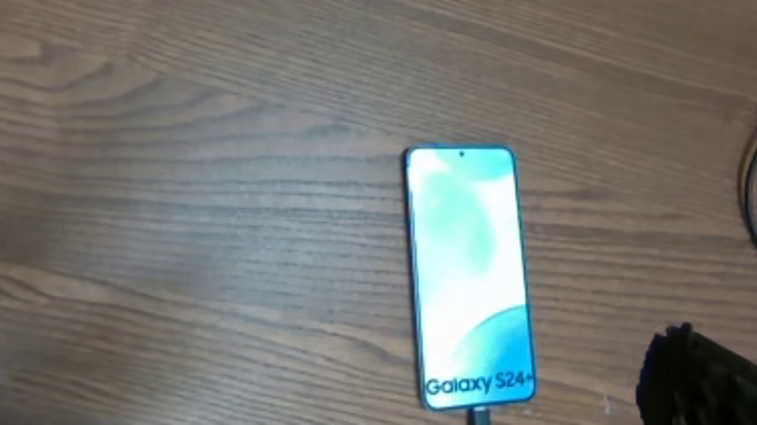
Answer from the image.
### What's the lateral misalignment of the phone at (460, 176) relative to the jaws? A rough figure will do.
From here, 0.10 m to the right.

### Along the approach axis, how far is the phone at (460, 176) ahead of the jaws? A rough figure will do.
0.29 m more.

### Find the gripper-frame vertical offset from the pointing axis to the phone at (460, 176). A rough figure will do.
The gripper should go 0.13 m down.

